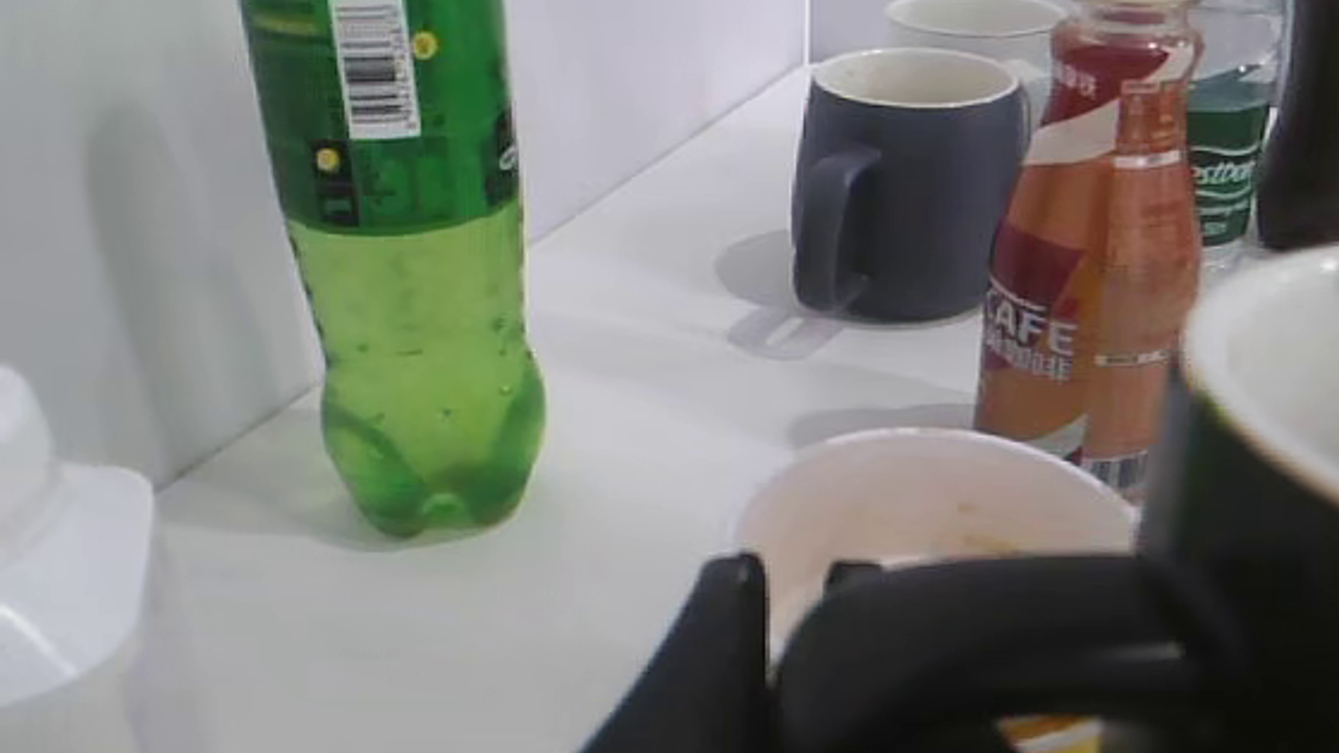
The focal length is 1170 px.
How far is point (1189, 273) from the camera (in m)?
0.289
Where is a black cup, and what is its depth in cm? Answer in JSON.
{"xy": [912, 130], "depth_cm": 40.9}
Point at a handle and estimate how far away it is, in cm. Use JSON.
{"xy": [826, 283], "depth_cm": 40.4}
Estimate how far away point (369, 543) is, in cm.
31.8
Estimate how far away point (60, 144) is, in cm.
30.7
